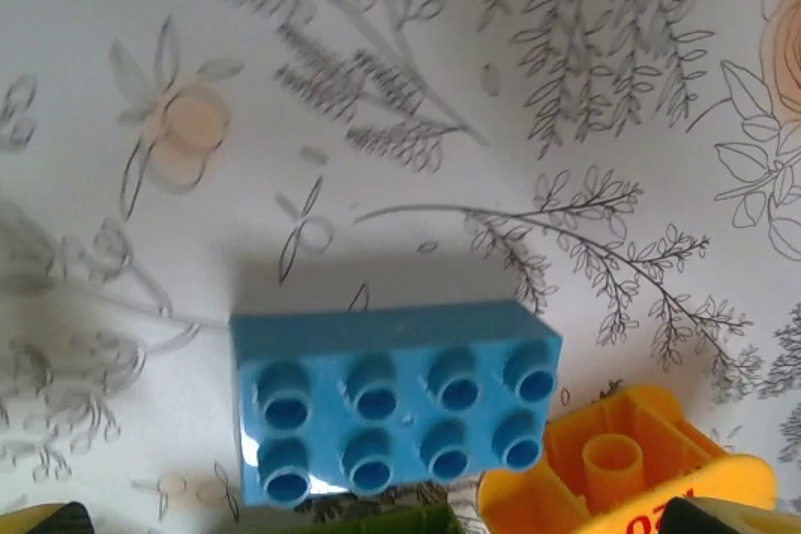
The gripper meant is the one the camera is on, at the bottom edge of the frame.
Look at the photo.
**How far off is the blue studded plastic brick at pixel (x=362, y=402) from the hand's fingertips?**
That's about 0.9 inches.

